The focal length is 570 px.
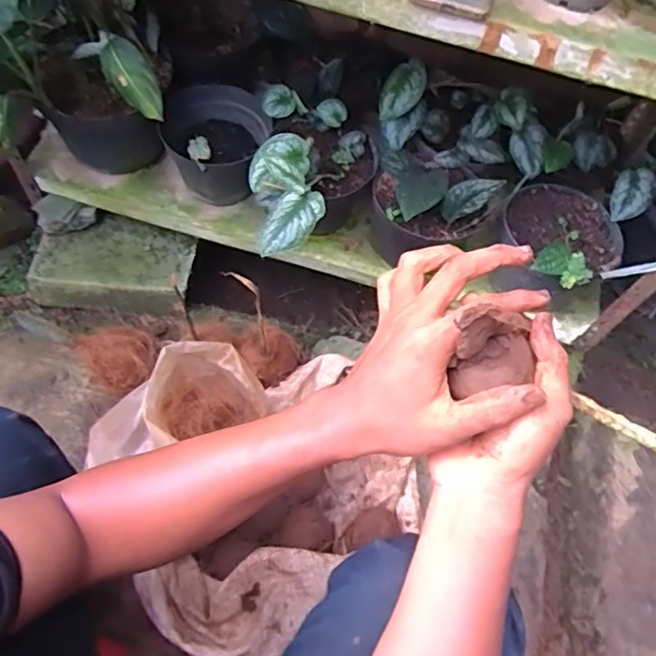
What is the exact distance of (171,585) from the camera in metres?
0.761

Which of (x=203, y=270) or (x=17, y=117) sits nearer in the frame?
(x=203, y=270)

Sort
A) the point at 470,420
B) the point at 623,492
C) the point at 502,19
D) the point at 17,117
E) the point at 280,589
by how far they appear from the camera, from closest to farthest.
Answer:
the point at 470,420
the point at 502,19
the point at 280,589
the point at 623,492
the point at 17,117

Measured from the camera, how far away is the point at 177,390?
761 mm

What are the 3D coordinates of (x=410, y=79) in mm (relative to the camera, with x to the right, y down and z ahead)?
(118, -358, 825)

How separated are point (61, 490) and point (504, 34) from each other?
56.2cm

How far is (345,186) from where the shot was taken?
85.9 centimetres

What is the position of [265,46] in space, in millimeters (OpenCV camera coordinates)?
(-102, -459, 934)

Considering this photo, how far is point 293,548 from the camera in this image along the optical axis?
2.567ft

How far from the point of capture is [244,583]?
76.3 cm

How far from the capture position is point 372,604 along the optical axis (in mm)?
416

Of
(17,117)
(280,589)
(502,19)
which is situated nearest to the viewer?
(502,19)

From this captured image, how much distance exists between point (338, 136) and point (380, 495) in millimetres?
560

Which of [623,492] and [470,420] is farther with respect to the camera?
[623,492]

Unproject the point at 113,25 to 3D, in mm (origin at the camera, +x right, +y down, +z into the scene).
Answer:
(-311, -439, 831)

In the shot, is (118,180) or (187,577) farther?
(118,180)

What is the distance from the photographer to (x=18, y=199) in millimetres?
1072

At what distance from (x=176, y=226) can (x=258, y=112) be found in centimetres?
22.6

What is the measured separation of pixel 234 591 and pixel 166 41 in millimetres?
832

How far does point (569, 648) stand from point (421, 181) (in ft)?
2.493

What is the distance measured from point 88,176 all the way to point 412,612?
862 millimetres

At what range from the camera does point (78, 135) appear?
2.811ft

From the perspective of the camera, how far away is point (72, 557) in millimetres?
418
